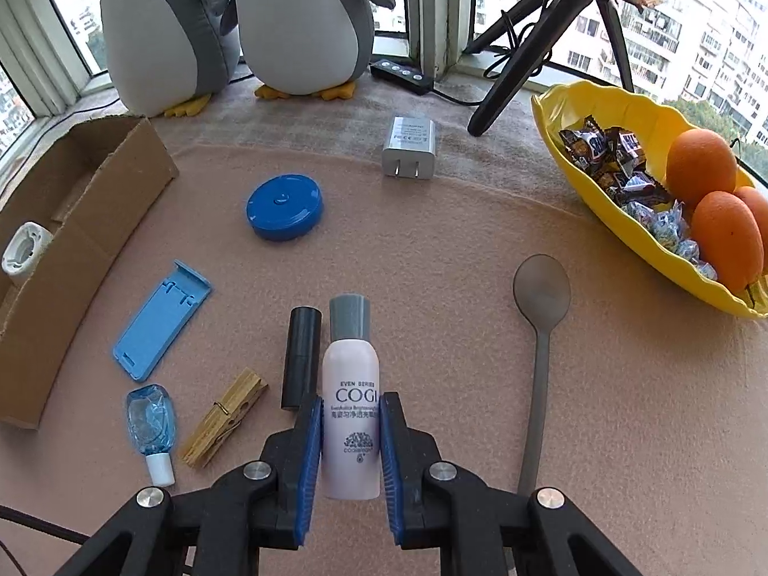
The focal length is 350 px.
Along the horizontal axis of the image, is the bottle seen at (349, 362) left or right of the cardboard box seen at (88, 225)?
Right.
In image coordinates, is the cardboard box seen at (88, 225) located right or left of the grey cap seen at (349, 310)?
Left.
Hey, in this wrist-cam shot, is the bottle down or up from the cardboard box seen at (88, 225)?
Down.
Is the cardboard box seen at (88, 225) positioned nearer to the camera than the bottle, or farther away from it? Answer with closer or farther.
Farther.
